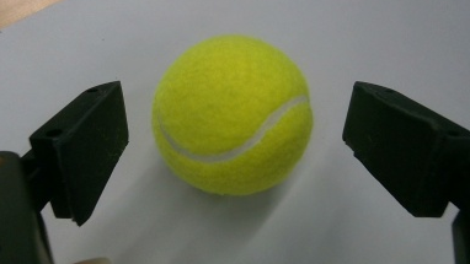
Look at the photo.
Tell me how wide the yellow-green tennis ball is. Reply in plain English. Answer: Just about 5.9cm.
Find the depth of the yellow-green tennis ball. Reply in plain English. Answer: Approximately 8.4cm.
